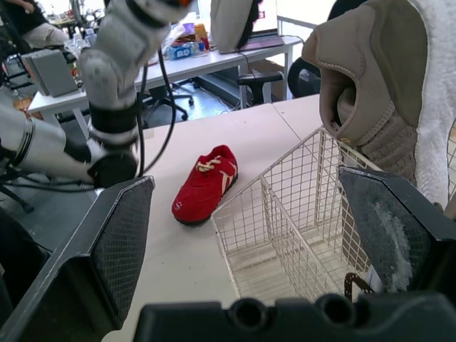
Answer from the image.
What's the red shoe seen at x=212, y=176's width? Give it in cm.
The real width of the red shoe seen at x=212, y=176 is roughly 7.1 cm.

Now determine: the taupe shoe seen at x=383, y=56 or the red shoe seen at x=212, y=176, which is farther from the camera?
Seen from the camera, of the taupe shoe seen at x=383, y=56 and the red shoe seen at x=212, y=176 the further one is the red shoe.

